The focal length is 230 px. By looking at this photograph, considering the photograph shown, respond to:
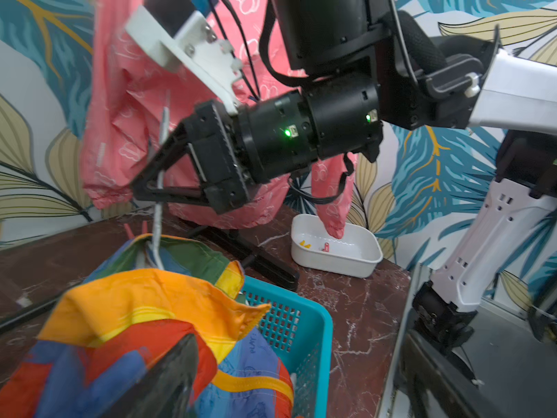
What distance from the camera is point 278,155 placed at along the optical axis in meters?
0.171

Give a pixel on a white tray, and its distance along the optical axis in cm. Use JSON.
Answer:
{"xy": [338, 266], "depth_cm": 58.0}

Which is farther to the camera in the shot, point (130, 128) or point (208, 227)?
point (208, 227)

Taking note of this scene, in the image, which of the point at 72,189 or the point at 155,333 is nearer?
the point at 155,333

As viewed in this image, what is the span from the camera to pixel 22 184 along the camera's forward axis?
1.735 feet

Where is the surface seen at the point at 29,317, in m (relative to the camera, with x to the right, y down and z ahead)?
(-0.369, 0.152, 0.385)

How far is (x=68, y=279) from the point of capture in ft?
1.547

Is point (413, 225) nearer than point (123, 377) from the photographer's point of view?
No

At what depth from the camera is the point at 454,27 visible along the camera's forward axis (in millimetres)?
497

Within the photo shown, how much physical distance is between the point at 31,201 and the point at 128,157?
271mm

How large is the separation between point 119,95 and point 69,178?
0.319m

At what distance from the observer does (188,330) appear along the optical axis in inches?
6.28

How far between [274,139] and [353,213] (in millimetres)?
680

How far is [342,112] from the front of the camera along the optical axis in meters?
0.157

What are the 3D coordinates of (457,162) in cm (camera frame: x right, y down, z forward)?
(46.8, -11.2, 56.6)

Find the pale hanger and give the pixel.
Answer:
[157, 226]

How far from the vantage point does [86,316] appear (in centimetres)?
16.0

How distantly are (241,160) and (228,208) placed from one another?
1.32 inches

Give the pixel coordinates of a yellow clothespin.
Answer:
(305, 245)

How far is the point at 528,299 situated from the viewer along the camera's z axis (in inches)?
22.05
